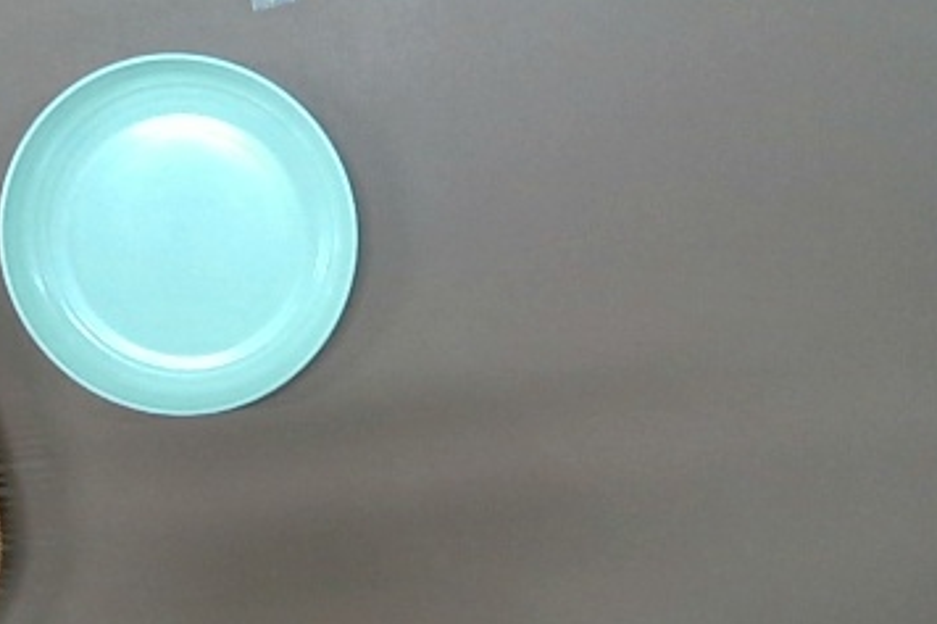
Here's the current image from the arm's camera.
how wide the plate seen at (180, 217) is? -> about 19.7cm
